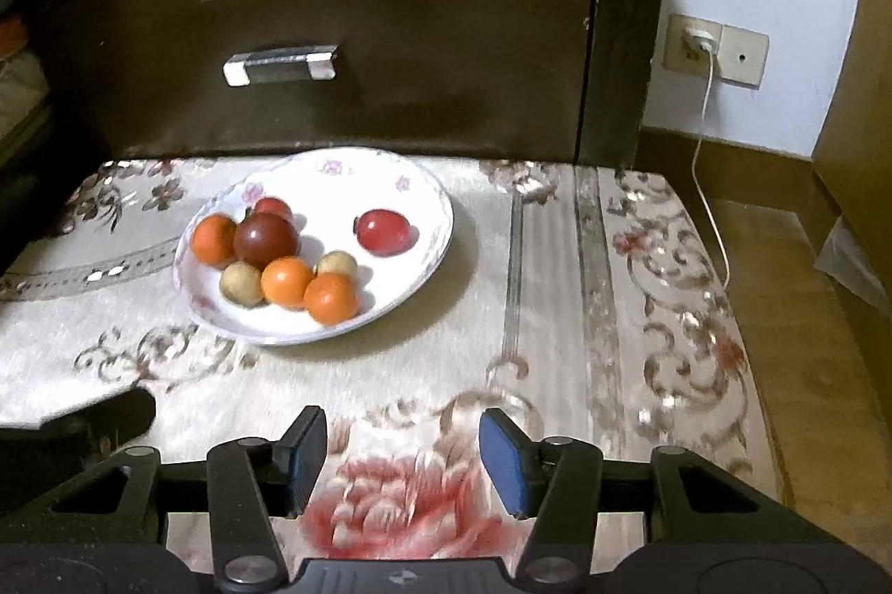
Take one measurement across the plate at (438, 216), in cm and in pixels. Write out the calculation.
Actual size ≈ 17.7 cm
Edges: (189, 308), (441, 185)
Apparent size = √((441 − 189)² + (308 − 185)²) = 280 px
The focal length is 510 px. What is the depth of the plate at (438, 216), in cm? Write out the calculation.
Depth = focal length × actual size / apparent size = 510 × 17.7 / 280 = 32.2 cm
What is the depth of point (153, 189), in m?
0.419
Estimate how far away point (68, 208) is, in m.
0.419
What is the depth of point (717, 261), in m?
0.678
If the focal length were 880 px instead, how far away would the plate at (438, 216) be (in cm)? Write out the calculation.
Depth = focal length × actual size / apparent size = 880 × 17.7 / 280 = 55.6 cm
